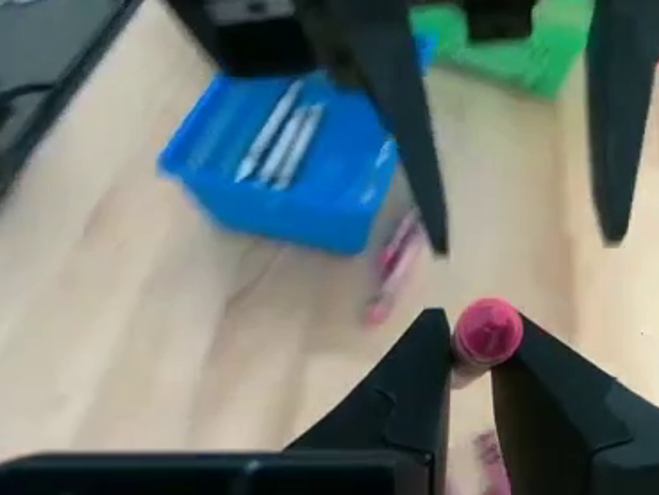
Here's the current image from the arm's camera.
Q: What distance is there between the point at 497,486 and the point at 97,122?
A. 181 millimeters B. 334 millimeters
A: B
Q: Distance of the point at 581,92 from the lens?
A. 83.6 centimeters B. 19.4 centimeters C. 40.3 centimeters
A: C
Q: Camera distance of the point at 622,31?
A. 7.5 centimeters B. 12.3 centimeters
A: B
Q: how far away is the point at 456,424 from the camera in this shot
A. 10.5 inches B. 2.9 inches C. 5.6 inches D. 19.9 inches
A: A
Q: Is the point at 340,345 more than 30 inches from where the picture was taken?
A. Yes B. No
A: B
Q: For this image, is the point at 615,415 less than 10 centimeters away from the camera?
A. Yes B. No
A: A
